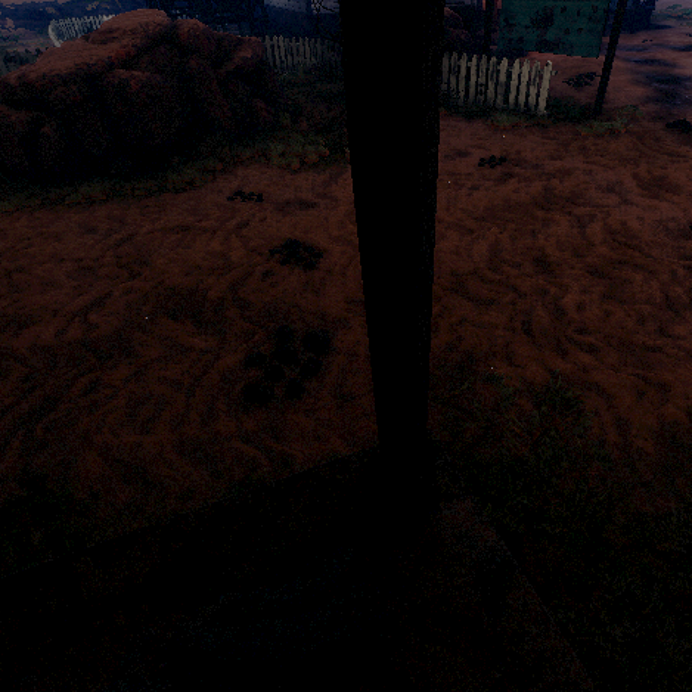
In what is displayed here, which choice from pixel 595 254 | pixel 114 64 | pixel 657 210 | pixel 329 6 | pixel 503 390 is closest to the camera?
pixel 503 390

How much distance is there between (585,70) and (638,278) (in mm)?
10768

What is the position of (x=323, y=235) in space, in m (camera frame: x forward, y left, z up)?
(5.65, 0.26, 1.35)

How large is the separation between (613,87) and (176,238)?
10.7m

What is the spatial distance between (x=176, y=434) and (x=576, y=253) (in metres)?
4.32

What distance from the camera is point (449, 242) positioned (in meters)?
5.31

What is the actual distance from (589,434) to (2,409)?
427 cm

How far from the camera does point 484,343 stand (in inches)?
154

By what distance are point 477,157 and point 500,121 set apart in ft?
5.41

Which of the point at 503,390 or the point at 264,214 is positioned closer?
the point at 503,390

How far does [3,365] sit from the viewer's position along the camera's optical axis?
4.19 m

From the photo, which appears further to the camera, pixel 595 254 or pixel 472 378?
pixel 595 254

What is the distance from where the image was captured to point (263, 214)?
20.3ft

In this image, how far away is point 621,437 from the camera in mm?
3087

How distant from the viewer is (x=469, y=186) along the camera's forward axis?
6.50 metres

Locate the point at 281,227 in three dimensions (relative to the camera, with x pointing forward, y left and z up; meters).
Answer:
(5.88, 0.80, 1.49)

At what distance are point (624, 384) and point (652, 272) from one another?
184cm

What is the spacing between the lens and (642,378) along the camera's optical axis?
3.47 metres

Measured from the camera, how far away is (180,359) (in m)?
4.07

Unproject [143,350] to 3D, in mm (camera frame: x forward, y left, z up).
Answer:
(4200, 1723, -24)

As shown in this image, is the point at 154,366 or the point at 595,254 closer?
the point at 154,366

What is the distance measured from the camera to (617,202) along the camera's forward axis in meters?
5.78

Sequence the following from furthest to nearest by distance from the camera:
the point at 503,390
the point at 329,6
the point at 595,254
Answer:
the point at 329,6
the point at 595,254
the point at 503,390
